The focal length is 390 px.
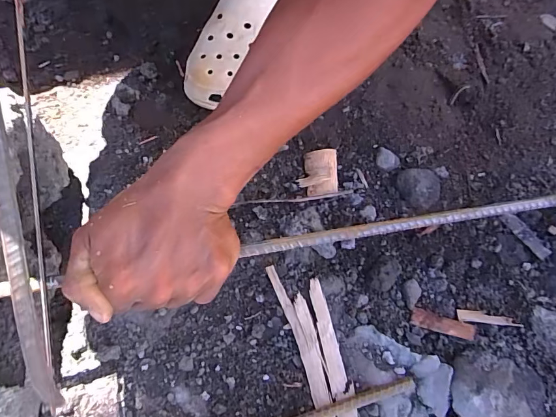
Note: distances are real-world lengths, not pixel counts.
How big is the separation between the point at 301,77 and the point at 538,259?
29.2 cm

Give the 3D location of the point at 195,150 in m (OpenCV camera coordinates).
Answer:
(-0.057, -0.040, 0.267)

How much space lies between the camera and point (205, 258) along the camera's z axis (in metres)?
0.262

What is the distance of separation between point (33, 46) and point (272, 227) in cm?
42.7

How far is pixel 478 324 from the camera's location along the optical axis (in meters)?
0.362

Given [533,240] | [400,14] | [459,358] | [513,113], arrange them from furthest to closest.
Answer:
[513,113]
[533,240]
[459,358]
[400,14]

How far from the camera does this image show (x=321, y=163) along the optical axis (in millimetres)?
425

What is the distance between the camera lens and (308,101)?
0.871 feet

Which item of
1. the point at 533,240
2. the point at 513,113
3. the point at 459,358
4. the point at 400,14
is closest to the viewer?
the point at 400,14

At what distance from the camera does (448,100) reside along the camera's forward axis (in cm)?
44.5

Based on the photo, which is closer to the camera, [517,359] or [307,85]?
[307,85]

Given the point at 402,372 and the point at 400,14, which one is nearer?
the point at 400,14

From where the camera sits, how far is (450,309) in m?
0.371

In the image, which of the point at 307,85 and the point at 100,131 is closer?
the point at 307,85

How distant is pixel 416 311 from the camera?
1.238 ft

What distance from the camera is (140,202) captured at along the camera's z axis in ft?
0.858

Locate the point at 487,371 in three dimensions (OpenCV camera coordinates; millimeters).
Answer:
(180, 140, 335)

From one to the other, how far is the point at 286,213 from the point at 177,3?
38.0 centimetres

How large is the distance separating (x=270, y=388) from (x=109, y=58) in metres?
0.450

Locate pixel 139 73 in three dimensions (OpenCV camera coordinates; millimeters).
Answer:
(-172, -166, 482)

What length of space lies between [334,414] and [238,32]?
15.66 inches

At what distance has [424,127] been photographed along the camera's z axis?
43.1cm

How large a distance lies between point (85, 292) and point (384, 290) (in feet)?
0.875
